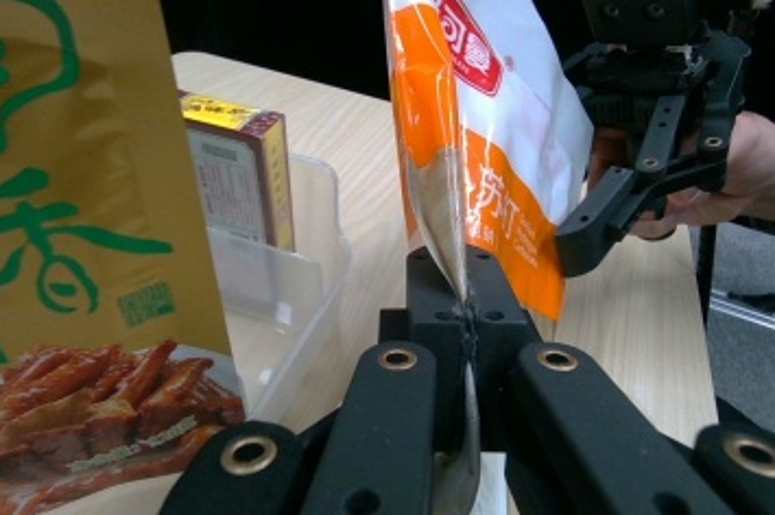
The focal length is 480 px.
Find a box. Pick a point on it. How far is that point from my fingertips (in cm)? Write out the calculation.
Where the fingertips would meet: pixel (446, 284), depth ~ 11.4 cm
Box: pixel (236, 134), depth ~ 20.2 cm
Forward = object depth - fingertip depth = 20.2 - 11.4 = 8.8 cm
Right of the fingertips ~ -8.2 cm
Down from the fingertips ~ -5.8 cm
Straight-line distance = sqrt(forward**2 + right**2 + down**2) = sqrt(8.8**2 + (-8.2)**2 + (-5.8)**2) = 13.4 cm
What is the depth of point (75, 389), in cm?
14.9
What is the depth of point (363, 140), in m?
0.46
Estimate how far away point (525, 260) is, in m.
0.17
